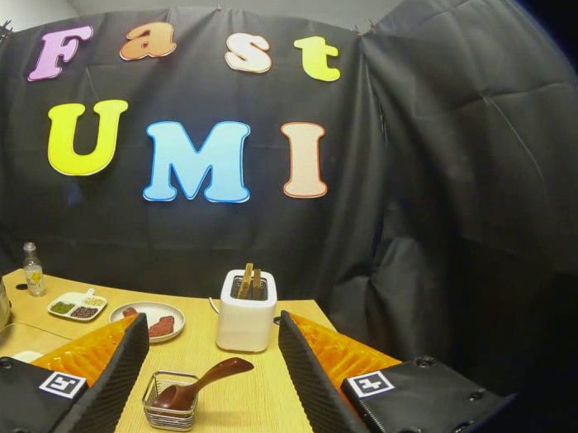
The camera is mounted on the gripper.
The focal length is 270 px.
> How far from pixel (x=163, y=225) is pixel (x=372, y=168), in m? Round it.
~0.80 m
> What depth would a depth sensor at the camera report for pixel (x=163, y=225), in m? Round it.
I'd estimate 0.81 m.
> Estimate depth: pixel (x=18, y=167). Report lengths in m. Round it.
0.56 m, roughly.
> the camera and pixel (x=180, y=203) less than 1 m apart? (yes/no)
Yes
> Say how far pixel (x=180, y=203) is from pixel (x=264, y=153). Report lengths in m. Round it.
Approximately 0.35 m.
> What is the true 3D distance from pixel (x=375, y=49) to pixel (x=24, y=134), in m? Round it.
Just about 1.54 m.
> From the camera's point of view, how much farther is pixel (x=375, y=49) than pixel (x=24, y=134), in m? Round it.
0.40 m more distance.
